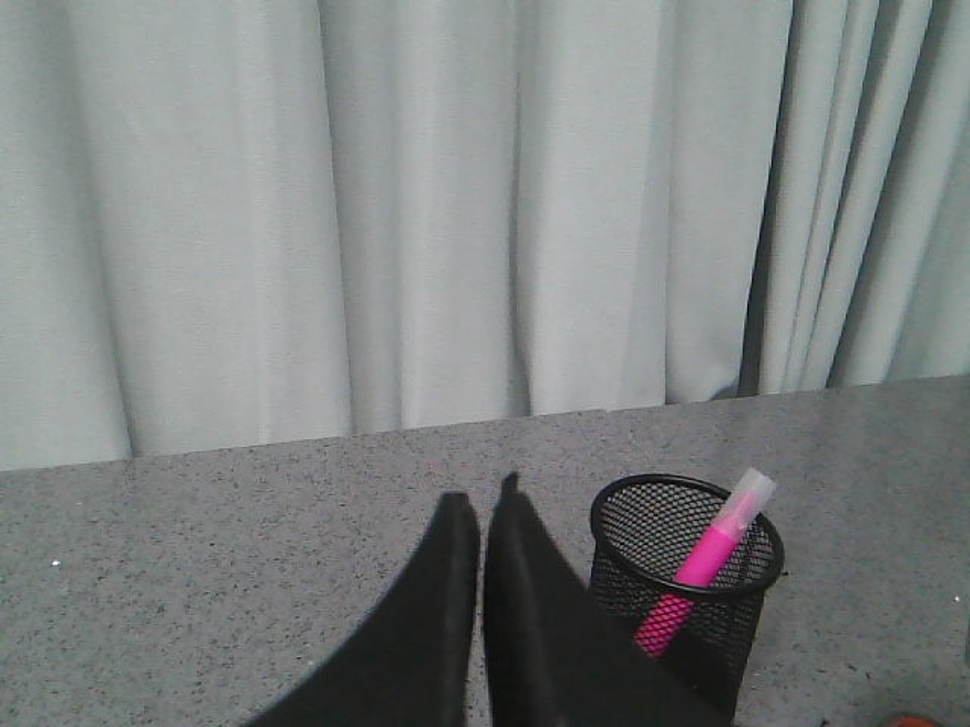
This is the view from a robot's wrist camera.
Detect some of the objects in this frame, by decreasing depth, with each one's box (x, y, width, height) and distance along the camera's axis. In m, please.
1. white curtain: [0, 0, 970, 468], 0.512 m
2. black mesh pen holder: [590, 474, 194, 244], 0.393 m
3. pink highlighter: [635, 468, 141, 189], 0.339 m

